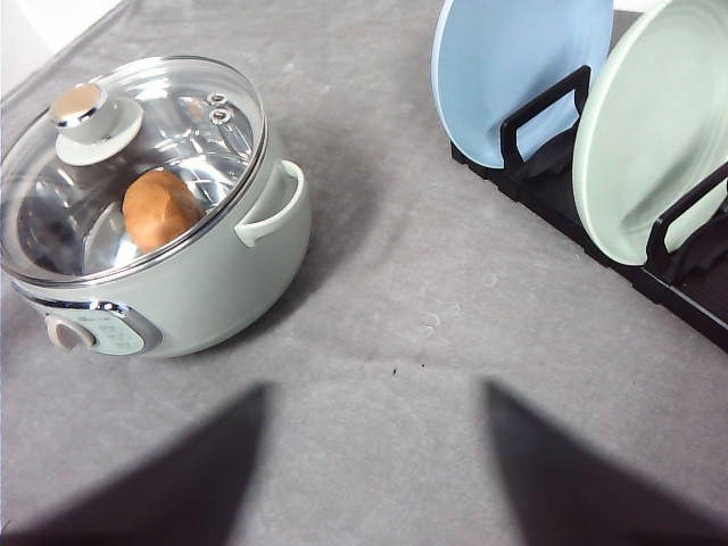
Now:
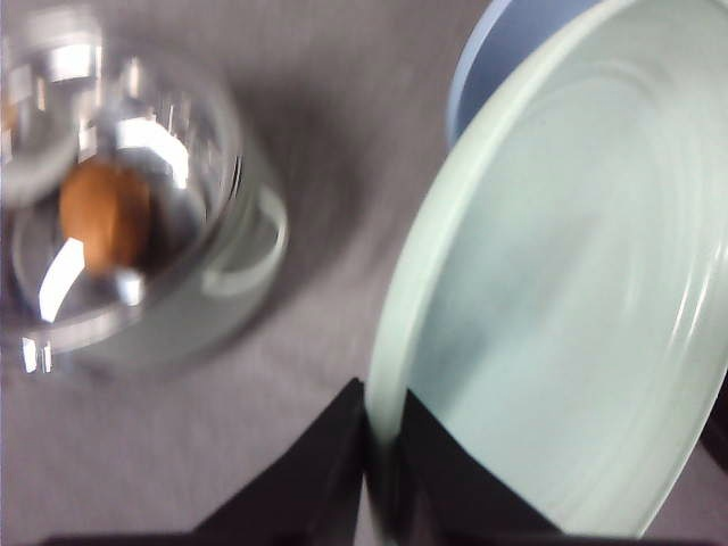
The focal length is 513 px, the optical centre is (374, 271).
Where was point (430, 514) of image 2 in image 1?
on the gripper
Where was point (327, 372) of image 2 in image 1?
[353, 340]
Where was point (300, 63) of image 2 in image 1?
[319, 112]
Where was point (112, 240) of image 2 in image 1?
[162, 224]
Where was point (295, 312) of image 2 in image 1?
[322, 294]
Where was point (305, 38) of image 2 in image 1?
[322, 95]
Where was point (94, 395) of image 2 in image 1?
[143, 383]
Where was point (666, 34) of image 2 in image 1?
out of view
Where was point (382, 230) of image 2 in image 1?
[396, 221]
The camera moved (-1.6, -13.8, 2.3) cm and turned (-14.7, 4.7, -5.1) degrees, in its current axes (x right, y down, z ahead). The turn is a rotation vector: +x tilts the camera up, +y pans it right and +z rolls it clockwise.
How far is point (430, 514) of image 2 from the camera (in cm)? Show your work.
Same point in image 1: it moves with the camera, so can't triangulate
Depth ≈ 7.1 cm
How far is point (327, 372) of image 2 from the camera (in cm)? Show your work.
Same point in image 1: (353, 340)
Lens distortion: small
With the camera's turn undone = (353, 340) rotated by (14.7, -4.7, 5.1) degrees = (310, 204)
Parallax in y = 204 − 372 = -168 px
Pixels from centre = 204 − 271 = -67 px
Depth = (focal length × move down − pixels from centre × move ahead) / parallax = (513 × (-13.8) − (-67) × 2.3) / (-168) = (-7079.4 − (-154.1)) / (-168) = -6925.3 / (-168) = 41.2 cm
